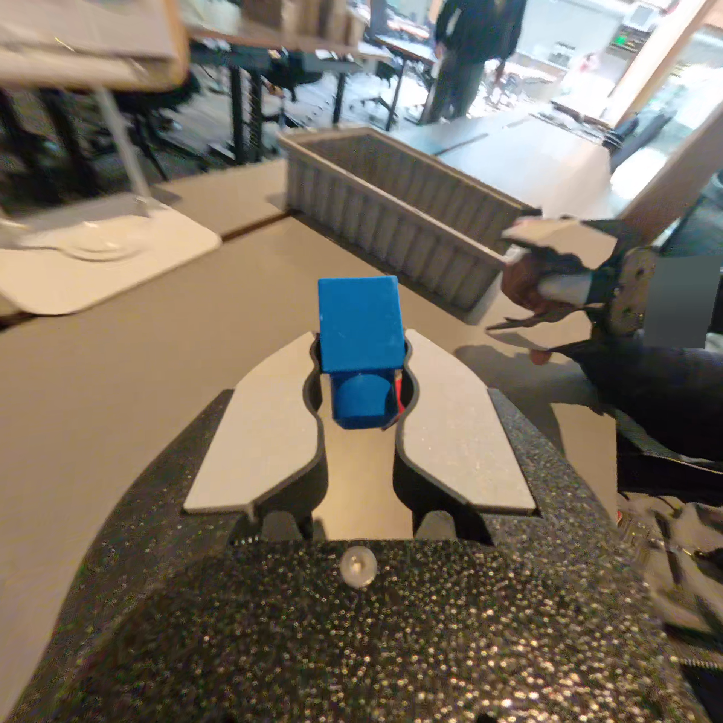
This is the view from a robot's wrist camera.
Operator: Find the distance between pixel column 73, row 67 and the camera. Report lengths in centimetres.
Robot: 29.2 cm
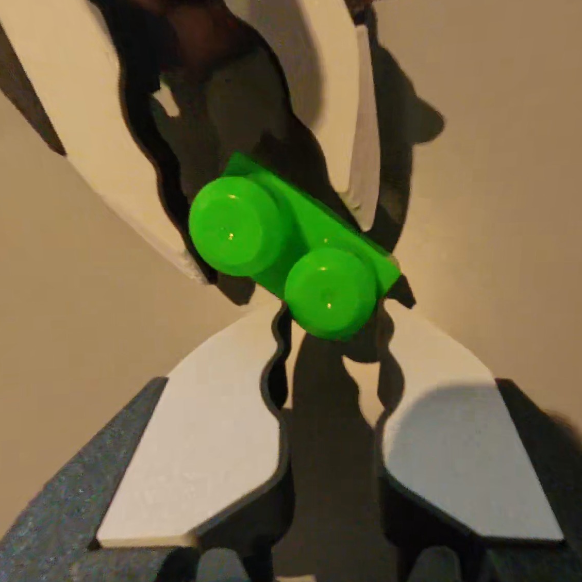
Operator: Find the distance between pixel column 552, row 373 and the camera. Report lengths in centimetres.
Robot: 13.9 cm
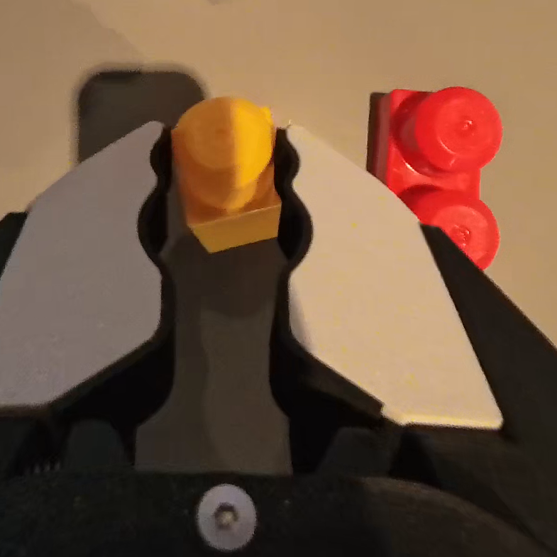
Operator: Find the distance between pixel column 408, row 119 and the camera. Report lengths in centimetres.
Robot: 16.0 cm
